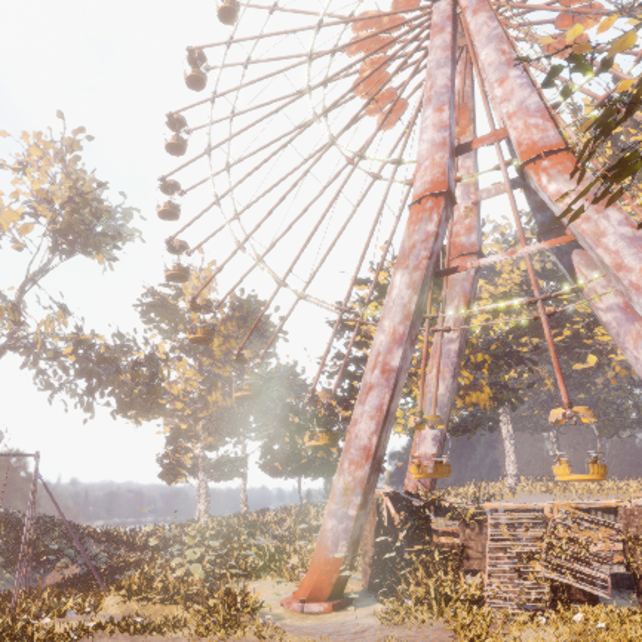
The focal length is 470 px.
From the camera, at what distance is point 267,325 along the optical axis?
59.0 meters

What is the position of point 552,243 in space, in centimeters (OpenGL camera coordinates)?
(835, 268, -1828)

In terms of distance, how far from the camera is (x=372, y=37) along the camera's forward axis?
28.4 metres

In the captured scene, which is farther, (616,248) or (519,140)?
(519,140)

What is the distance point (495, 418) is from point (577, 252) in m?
15.5

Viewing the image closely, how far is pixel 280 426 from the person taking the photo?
187ft

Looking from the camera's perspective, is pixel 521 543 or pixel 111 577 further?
pixel 111 577

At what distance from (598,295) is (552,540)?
1036 centimetres

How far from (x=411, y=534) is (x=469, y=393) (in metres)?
13.7

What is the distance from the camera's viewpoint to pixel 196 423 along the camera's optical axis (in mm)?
60812

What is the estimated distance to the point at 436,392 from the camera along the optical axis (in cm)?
2216

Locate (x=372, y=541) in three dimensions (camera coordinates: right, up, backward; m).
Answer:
(2.05, -8.90, -18.43)

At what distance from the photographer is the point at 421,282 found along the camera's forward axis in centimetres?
1904

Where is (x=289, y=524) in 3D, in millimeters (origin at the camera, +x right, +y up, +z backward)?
(-2928, -18916, -42190)

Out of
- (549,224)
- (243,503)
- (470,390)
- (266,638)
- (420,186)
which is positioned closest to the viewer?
(266,638)

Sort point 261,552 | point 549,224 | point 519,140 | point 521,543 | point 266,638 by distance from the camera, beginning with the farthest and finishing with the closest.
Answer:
point 261,552
point 549,224
point 519,140
point 521,543
point 266,638

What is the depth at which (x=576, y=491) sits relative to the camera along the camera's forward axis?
54.5 metres

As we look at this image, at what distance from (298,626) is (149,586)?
609 cm

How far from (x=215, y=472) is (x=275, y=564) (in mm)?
35779

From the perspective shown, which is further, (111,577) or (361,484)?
(111,577)

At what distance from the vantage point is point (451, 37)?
77.7 ft

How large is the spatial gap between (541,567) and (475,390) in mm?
15938

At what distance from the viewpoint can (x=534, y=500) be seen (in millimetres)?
48333
